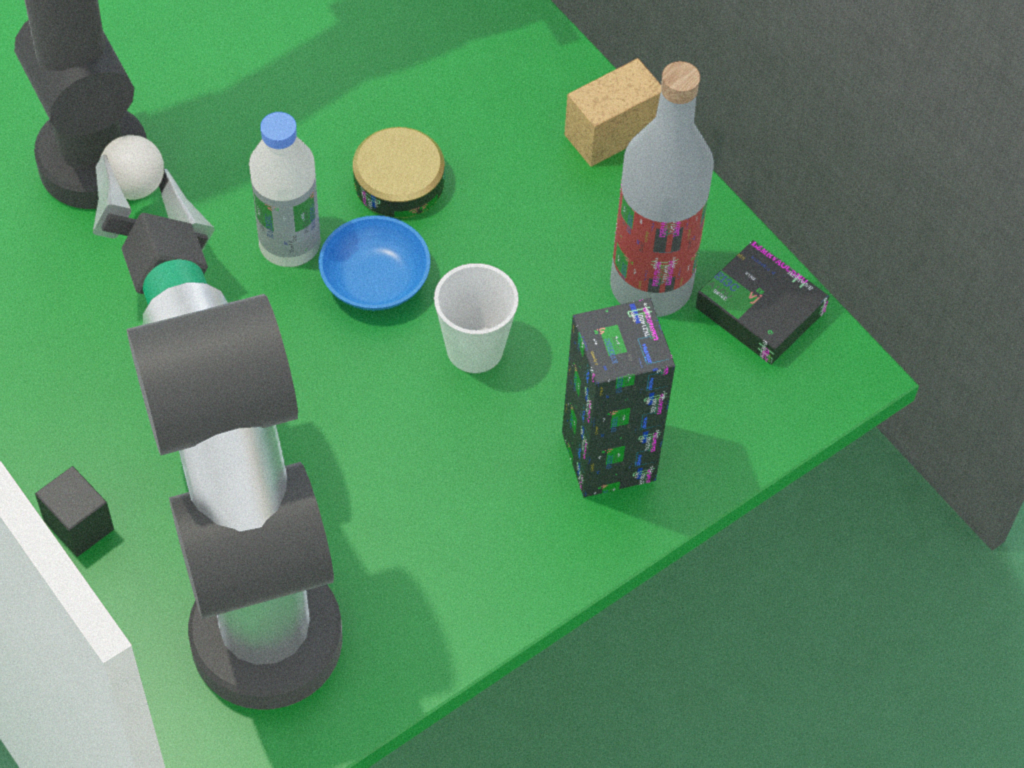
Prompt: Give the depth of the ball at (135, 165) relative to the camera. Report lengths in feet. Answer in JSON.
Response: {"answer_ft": 6.6}

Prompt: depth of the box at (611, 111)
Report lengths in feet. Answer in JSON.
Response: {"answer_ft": 7.0}

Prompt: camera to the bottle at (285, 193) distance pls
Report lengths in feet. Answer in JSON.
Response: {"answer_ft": 6.6}

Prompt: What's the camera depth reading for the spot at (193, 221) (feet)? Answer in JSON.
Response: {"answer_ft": 6.6}

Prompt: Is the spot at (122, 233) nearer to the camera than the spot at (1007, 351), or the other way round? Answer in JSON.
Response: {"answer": "spot at (122, 233)"}

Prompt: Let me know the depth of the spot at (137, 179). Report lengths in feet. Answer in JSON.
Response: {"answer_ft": 6.6}

